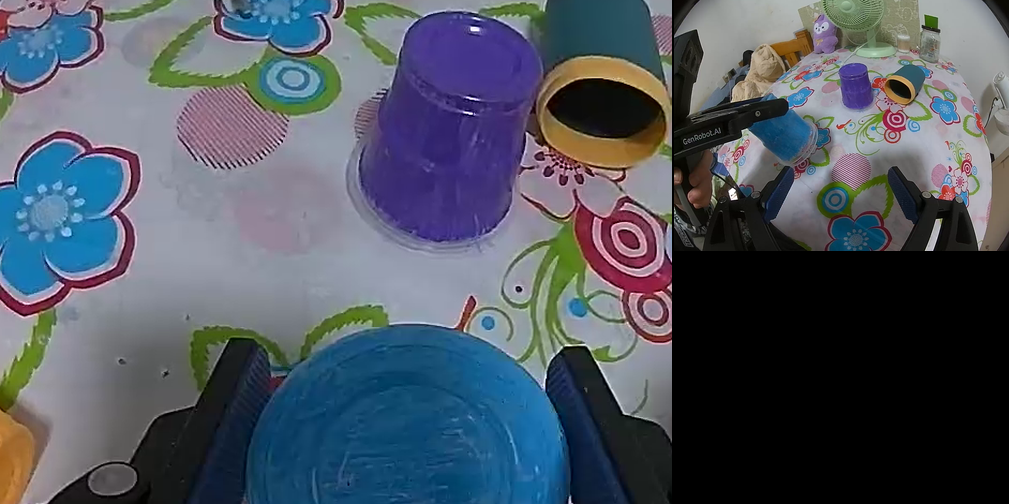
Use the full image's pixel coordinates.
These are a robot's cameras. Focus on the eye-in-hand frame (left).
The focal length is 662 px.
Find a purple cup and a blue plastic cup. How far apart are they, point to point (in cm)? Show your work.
Purple cup: at (449, 133), depth ≈ 23.7 cm
Blue plastic cup: at (409, 471), depth ≈ 9.8 cm
Difference in the image plane ≈ 6.6 cm
Depth difference = 23.7 - 9.8 = 13.9 cm
Total distance = sqrt(difference in the image plane^2 + depth difference^2) = sqrt(6.6^2 + 13.9^2) = 15.4 cm
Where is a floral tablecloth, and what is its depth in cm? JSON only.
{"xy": [95, 122], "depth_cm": 29.7}
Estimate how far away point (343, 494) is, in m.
0.097
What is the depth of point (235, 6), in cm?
36.6
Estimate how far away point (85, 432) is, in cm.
20.2
